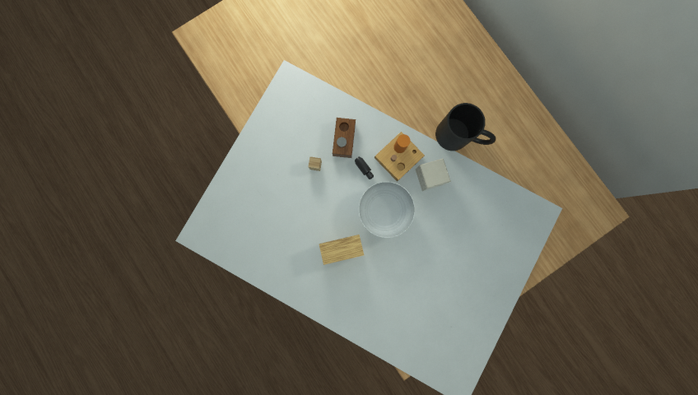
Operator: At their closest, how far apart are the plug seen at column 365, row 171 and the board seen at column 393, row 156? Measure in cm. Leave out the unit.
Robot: 2.1
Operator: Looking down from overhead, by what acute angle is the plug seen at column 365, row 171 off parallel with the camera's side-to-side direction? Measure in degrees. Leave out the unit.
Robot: 54
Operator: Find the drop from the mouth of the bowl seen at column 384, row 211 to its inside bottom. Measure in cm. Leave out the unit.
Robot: 3.5
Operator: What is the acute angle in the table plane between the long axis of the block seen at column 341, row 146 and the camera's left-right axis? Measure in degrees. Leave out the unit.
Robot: 84
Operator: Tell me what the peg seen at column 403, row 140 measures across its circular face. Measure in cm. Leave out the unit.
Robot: 2.4
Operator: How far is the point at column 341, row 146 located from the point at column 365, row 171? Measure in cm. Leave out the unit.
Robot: 6.9
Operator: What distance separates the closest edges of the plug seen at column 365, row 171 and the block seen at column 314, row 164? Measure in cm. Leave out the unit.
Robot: 6.7
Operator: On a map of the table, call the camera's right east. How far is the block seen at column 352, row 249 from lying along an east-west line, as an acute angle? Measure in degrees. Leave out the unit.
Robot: 13
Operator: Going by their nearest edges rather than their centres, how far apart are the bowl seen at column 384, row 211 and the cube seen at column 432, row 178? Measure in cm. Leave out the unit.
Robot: 3.2
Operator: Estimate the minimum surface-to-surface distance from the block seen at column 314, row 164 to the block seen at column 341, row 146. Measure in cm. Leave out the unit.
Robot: 2.5
